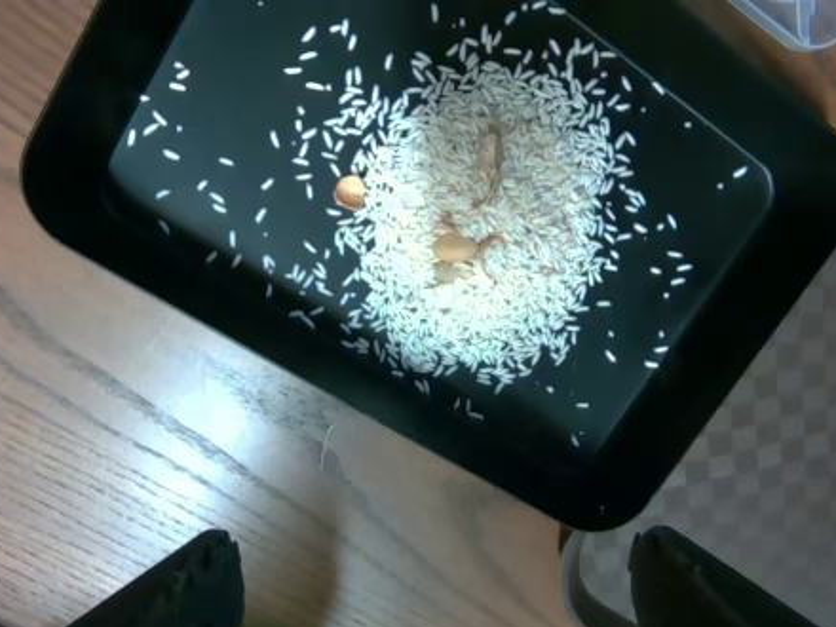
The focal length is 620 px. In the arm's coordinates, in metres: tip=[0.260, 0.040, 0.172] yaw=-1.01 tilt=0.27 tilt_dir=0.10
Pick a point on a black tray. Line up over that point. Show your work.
Black tray: pixel (766, 219)
Going straight down, the gripper lands at: (379, 331)
Offset right in the picture ≈ 0.174 m
Offset up in the picture ≈ 0.050 m
Picture right, in the arm's axes = (cos(yaw), sin(yaw)) = (cos(-1.01), sin(-1.01)) = (0.532, -0.847)
Picture up, in the arm's axes = (-sin(yaw), cos(yaw)) = (0.847, 0.532)
Move = offset right · picture right + offset up · picture up = 0.174 · (0.532, -0.847) + 0.050 · (0.847, 0.532) = (0.135, -0.121) m
Goal = tip + move = (0.260, 0.040) + (0.135, -0.121) = (0.395, -0.081) m
Distance to move = √(0.135² + (-0.121)²) = 0.181 m
Lined up before the move (within 0.02 m)? 0.181 ≥ 0.02, so no
